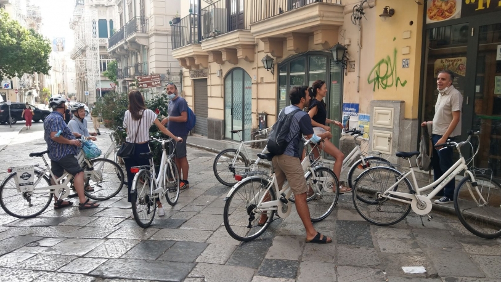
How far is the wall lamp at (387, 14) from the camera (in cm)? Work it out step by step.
Opposite edges: (390, 7), (382, 20)
Physical size ≈ 29.5 cm
Size in pixels = √((390 − 382)² + (20 − 7)²) = 15 px
Focal length ≈ 410 px
Distance from the camera = focal length × physical size ÷ size in pixels = 410 × 29.5 ÷ 15 = 806.3 cm
